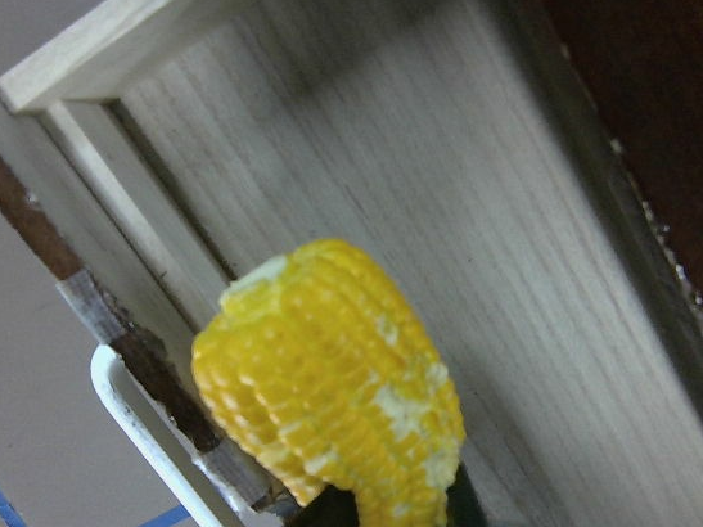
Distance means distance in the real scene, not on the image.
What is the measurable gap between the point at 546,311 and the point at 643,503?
97 mm

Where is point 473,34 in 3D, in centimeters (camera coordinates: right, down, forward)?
(4.2, -8.0, 21.0)

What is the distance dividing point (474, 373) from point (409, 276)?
0.157ft

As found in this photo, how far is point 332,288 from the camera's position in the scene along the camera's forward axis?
13.6cm

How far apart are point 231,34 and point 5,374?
0.859ft

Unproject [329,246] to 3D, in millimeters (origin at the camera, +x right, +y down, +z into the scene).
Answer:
(-5, -4, 147)

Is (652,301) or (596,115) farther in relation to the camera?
(652,301)

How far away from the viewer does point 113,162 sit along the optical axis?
0.598 ft

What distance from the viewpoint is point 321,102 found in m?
0.213

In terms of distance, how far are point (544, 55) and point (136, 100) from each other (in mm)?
137

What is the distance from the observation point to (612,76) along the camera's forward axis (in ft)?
0.428

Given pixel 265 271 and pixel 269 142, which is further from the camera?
pixel 269 142

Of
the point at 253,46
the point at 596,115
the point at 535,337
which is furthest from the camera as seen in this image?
the point at 535,337

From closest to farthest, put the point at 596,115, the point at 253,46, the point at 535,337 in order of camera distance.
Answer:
the point at 596,115 → the point at 253,46 → the point at 535,337

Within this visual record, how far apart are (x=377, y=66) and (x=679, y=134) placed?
4.26 inches

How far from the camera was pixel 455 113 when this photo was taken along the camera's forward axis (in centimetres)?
21.5

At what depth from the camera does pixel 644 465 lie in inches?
9.64

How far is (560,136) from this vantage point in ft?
0.702

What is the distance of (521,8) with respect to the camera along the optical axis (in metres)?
0.135

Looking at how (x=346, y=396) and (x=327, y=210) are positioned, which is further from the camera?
(x=327, y=210)

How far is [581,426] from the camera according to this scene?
9.48 inches

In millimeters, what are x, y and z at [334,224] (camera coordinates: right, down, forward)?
(-6, -14, 221)
